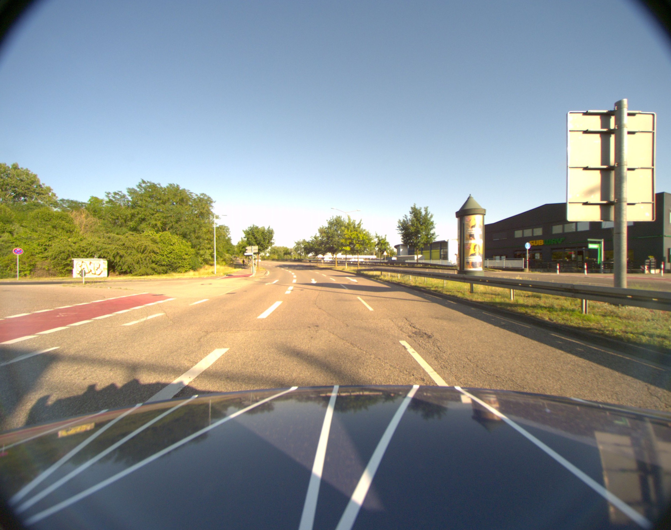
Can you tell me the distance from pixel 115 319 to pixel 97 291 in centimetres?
1012

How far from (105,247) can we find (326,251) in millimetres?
31595

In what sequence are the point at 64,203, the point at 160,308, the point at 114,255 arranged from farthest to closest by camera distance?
the point at 64,203 → the point at 114,255 → the point at 160,308

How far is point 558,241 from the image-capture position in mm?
28831

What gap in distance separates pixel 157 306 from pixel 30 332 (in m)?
3.67

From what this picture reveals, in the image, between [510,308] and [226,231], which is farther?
[226,231]

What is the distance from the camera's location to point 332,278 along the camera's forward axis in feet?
75.2

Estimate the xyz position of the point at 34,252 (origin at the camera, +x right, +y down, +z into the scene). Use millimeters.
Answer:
(-32628, -1623, 25423)

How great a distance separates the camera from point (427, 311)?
24.9 ft

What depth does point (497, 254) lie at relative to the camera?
36.2 m

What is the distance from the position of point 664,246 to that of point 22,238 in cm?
6478

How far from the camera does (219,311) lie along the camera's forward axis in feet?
28.3

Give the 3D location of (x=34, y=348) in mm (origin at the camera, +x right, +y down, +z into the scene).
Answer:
(-6393, 1705, 4975)

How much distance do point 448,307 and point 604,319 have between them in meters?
3.53

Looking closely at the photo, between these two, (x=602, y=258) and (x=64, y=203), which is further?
(x=64, y=203)

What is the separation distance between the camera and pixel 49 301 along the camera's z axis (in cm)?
1061

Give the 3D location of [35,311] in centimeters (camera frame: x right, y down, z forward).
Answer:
(-1090, 160, 852)

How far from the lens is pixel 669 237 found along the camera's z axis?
72.0 feet

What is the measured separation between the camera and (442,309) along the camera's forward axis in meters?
7.80

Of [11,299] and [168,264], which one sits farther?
[168,264]

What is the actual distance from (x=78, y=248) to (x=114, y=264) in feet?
11.3

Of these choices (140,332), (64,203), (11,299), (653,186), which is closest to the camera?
(140,332)

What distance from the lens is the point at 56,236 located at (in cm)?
2833
